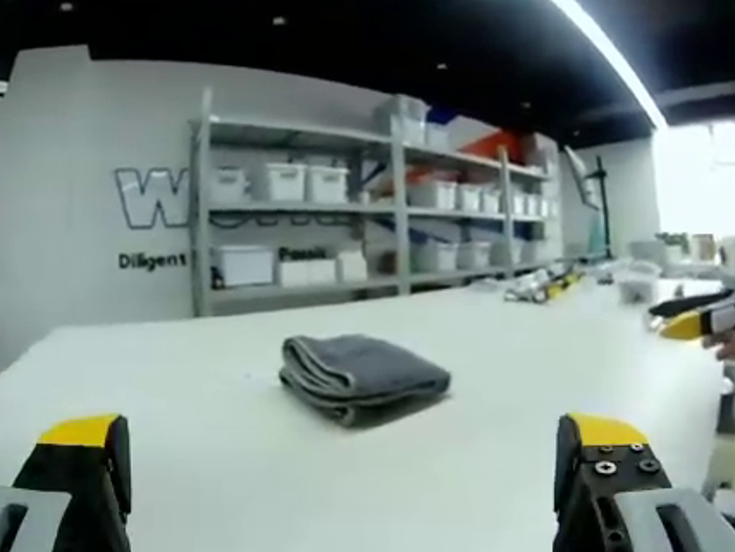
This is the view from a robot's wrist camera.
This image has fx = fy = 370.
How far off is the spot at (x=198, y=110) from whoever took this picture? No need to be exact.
246 cm

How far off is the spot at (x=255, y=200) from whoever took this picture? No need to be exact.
232 cm

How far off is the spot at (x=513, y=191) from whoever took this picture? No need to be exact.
401 cm

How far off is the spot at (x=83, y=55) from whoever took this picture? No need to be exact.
177 cm

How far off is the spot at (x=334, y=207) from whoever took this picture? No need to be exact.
250 cm

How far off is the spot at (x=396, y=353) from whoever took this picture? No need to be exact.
51 cm

